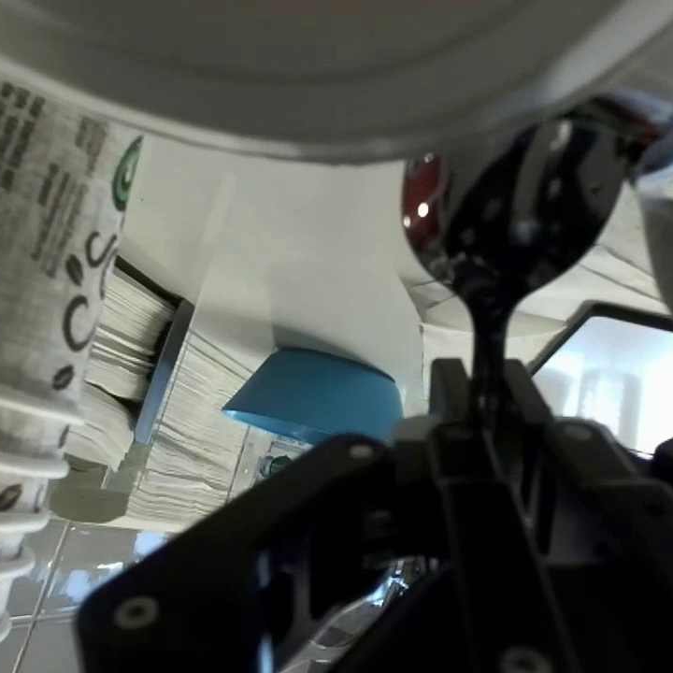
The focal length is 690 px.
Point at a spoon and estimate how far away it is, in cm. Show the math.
Location: (509, 202)
Edges: (403, 195), (553, 279)
Apparent span = sqrt((553 - 403)**2 + (279 - 195)**2) = 172 px
Actual span ~ 3.8 cm
Distance = focal length * actual span / apparent span = 690 * 3.8 / 172 = 15.2 cm
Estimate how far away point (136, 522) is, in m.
0.644
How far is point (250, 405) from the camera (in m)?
0.549
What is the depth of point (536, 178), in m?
0.137
